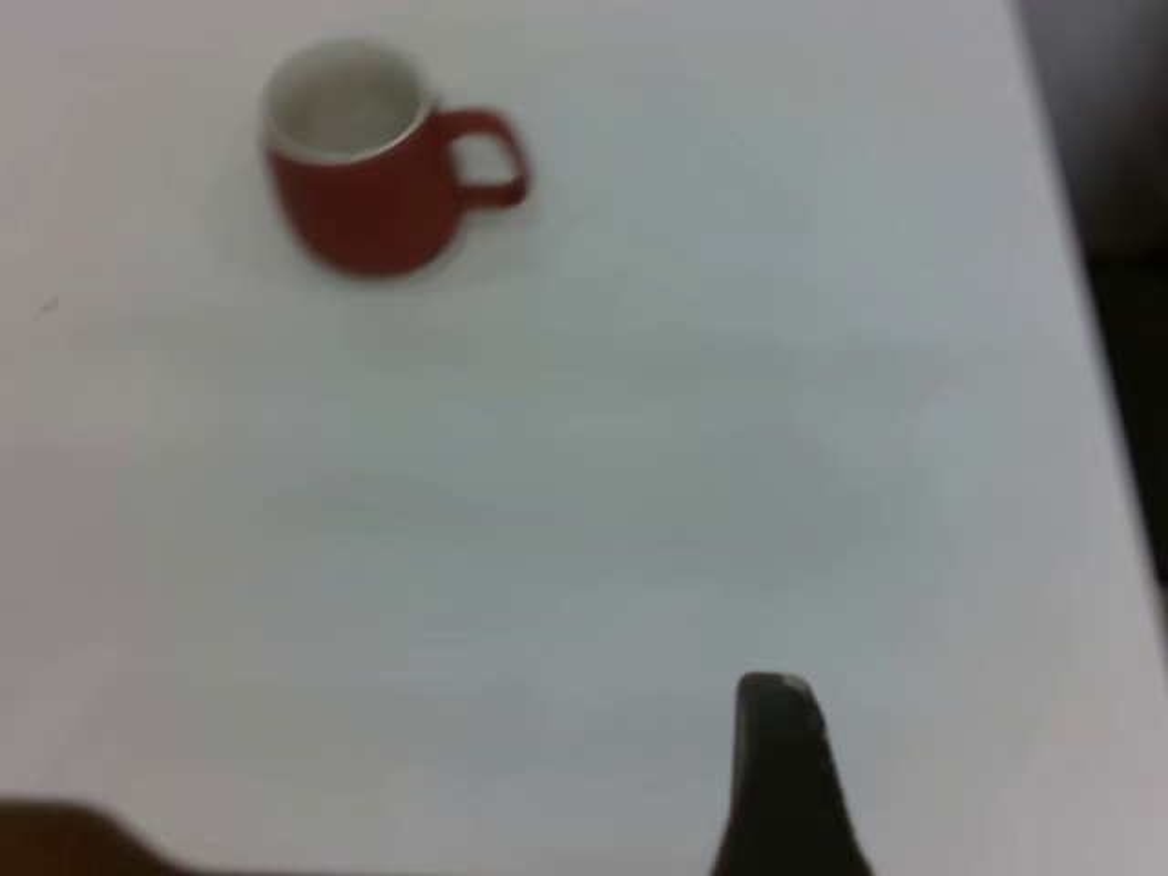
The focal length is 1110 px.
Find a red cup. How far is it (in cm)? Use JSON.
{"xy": [358, 135], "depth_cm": 56.6}
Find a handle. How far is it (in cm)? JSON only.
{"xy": [460, 123], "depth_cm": 54.0}
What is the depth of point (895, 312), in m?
0.55
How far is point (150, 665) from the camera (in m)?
0.48
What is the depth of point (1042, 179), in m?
0.59
